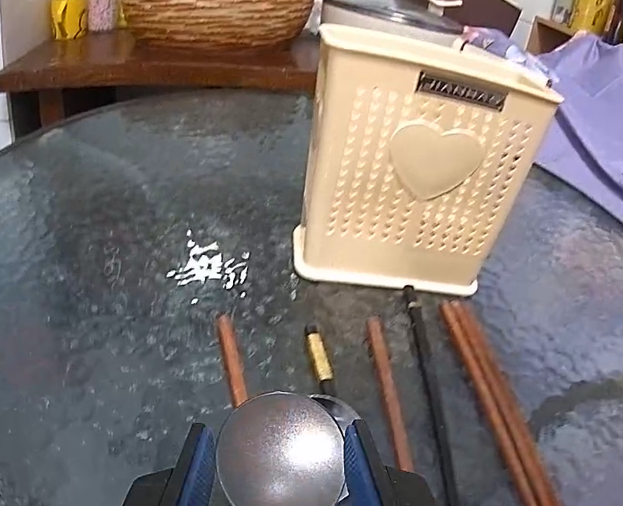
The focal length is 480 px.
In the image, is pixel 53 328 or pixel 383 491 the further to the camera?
pixel 53 328

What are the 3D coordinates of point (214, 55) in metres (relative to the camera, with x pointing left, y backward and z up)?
(0.168, -0.791, 0.357)

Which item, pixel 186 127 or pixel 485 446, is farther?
pixel 186 127

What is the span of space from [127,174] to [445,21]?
0.705m

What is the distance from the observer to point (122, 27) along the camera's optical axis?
964mm

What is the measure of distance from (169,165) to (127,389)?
0.257 metres

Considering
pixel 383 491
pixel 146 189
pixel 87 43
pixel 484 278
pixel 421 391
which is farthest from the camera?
pixel 87 43

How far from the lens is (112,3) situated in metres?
0.904

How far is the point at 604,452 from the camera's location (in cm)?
23.2

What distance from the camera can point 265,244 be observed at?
341mm

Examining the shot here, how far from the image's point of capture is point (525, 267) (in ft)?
1.248

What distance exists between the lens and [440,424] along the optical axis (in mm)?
231

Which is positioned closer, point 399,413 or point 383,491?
point 383,491

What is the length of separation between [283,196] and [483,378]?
0.225 meters

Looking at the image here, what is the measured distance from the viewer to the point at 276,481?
4.31 inches

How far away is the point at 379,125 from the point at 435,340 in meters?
0.134

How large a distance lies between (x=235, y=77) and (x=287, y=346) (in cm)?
61.8

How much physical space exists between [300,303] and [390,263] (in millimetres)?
67

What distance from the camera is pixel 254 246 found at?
33.7 cm

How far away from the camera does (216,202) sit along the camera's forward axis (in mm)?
380

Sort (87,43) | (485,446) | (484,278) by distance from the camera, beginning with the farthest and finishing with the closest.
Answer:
1. (87,43)
2. (484,278)
3. (485,446)

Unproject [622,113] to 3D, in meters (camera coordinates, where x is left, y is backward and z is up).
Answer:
(-0.661, -0.828, 0.316)

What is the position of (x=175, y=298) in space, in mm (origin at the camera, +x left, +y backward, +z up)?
(82, -280, -27)
